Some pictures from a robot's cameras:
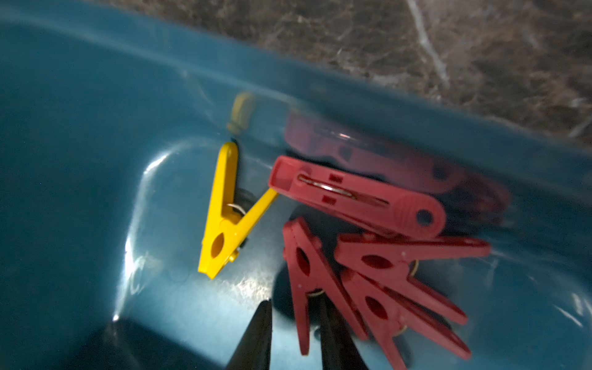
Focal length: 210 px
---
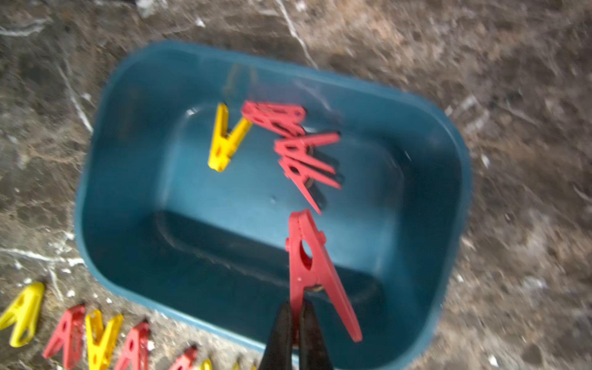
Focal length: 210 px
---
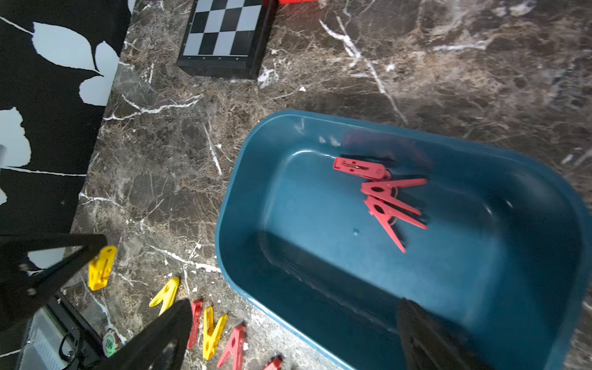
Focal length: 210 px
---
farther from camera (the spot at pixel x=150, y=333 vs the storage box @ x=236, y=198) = The storage box @ x=236, y=198
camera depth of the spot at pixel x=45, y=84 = 17 inches
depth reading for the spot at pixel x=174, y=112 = 14 inches
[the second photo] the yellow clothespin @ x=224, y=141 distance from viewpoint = 7 inches
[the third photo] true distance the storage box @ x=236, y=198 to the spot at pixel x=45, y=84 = 21 inches
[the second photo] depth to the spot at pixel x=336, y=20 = 8 inches
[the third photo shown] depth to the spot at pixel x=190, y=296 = 12 inches
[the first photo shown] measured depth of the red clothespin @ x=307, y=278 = 3 inches
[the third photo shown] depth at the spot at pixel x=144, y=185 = 14 inches
